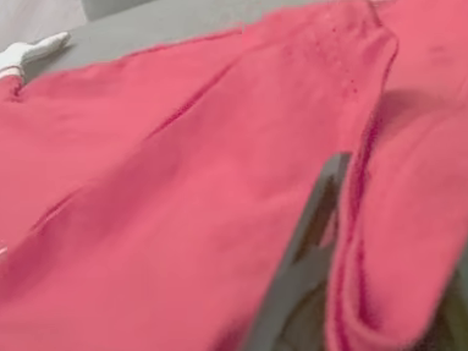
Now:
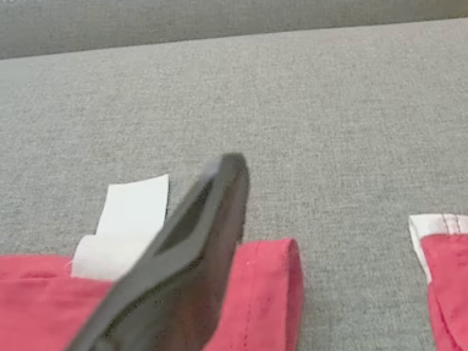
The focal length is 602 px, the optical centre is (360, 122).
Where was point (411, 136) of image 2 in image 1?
out of view
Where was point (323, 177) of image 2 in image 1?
out of view
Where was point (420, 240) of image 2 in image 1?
out of view
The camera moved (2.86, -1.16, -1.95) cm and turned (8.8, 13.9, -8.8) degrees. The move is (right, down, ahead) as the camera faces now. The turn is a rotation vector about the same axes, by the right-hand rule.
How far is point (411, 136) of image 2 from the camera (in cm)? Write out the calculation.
In image 1: out of view, so can't triangulate
Depth by eye ≈ 28.3 cm
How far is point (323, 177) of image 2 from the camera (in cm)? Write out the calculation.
In image 1: out of view, so can't triangulate
Depth by eye ≈ 25.9 cm
